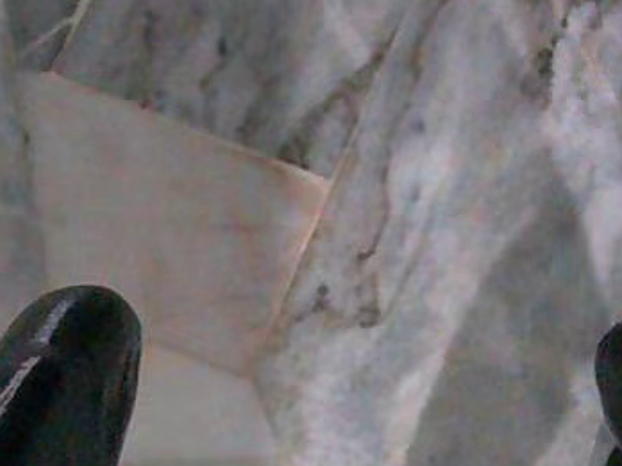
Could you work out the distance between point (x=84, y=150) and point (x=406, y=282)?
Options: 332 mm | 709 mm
332 mm
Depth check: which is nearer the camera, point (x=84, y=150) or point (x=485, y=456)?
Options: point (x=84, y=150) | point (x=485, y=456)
point (x=485, y=456)
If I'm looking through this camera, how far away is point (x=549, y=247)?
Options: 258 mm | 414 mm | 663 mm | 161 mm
663 mm
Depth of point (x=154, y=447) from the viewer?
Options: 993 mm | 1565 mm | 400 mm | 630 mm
630 mm
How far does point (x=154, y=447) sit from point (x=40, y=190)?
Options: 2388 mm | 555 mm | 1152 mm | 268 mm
268 mm
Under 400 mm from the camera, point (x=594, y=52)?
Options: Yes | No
No
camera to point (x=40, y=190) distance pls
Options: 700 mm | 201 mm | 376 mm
700 mm
